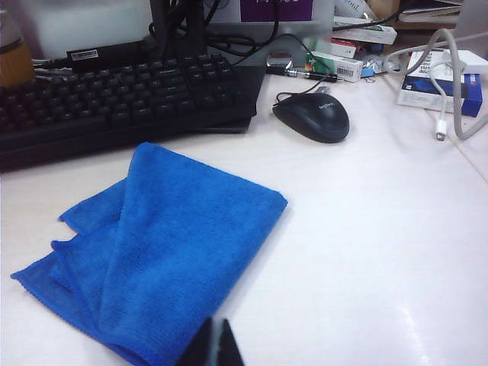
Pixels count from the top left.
the keyboard at pixel x=115, y=99 left-right relation to gripper ... Left
remaining end effector advance to the keyboard at pixel x=115, y=99 ... 0.333 meters
